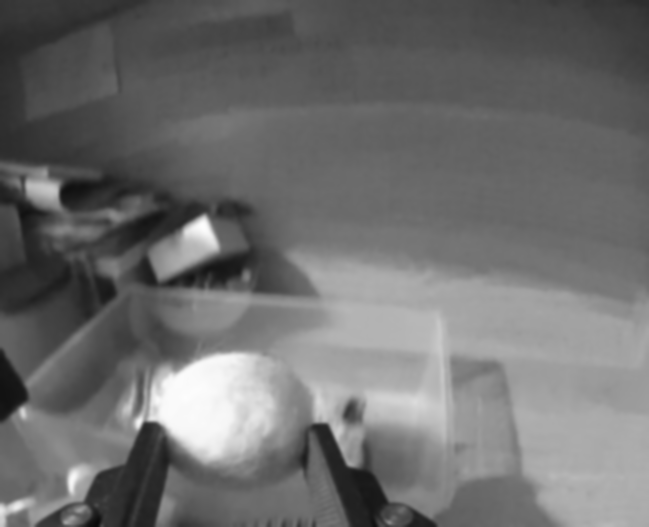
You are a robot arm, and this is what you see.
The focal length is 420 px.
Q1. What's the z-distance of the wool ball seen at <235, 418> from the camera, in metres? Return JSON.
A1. {"estimate_m": 0.097}

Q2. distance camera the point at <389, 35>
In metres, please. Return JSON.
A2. {"estimate_m": 0.316}

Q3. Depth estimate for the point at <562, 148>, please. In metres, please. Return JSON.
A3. {"estimate_m": 0.320}

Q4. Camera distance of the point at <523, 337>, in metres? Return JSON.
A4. {"estimate_m": 0.387}

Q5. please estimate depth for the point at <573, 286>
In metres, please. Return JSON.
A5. {"estimate_m": 0.363}

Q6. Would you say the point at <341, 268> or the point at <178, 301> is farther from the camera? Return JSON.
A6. {"estimate": "point at <341, 268>"}

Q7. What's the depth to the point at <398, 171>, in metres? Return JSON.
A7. {"estimate_m": 0.364}

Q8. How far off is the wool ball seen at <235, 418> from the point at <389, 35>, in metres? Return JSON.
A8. {"estimate_m": 0.329}

